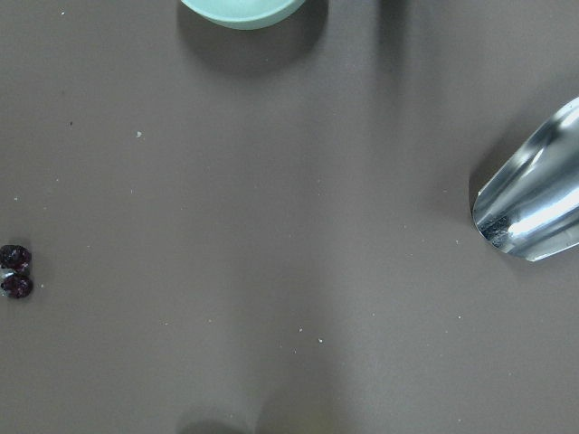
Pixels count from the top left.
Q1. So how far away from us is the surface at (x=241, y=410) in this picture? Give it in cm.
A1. The surface at (x=241, y=410) has a depth from the camera of 37.3 cm.

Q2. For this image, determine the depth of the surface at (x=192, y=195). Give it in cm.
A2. In this image, the depth of the surface at (x=192, y=195) is roughly 37.6 cm.

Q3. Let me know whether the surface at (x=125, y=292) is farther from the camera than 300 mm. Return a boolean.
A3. true

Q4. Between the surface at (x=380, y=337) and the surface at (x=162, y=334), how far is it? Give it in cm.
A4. In the real scene, the surface at (x=162, y=334) and the surface at (x=380, y=337) are separated by 19.5 cm, point to point.

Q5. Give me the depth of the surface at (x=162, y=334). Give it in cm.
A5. The surface at (x=162, y=334) appears at a camera distance of 38.2 cm.

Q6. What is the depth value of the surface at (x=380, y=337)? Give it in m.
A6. From the lens, the surface at (x=380, y=337) is about 0.356 m away.

